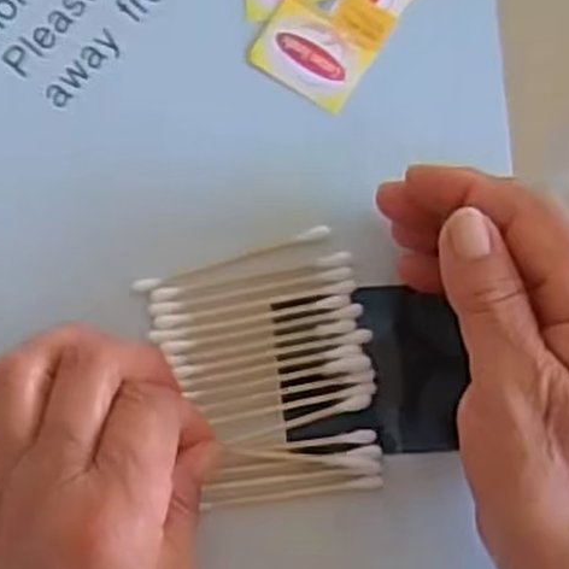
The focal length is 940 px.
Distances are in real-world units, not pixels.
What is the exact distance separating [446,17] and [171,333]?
0.501 feet

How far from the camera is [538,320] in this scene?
27.6 cm

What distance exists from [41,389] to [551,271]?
155mm

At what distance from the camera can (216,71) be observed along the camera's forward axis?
0.35 m

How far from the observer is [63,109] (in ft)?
1.13

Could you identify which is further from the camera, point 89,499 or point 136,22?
point 136,22

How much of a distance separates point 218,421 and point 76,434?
0.215 feet

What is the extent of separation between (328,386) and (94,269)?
0.09 m

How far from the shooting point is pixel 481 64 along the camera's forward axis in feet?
1.14

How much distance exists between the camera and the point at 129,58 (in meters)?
0.35

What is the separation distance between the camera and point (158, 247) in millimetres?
340

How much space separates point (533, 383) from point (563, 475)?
0.084 feet

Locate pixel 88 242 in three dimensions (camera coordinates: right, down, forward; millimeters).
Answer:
(-72, -15, 340)

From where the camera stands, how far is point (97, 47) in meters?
0.35

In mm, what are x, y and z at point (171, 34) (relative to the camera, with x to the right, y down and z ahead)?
(-42, -92, 349)

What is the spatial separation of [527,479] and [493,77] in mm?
157

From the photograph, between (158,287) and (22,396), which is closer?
(22,396)

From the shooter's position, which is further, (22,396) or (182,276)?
(182,276)

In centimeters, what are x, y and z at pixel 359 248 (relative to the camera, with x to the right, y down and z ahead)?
(2.7, -1.3, 33.8)

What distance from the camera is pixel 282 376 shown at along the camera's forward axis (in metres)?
0.33

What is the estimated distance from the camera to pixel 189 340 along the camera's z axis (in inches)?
13.04
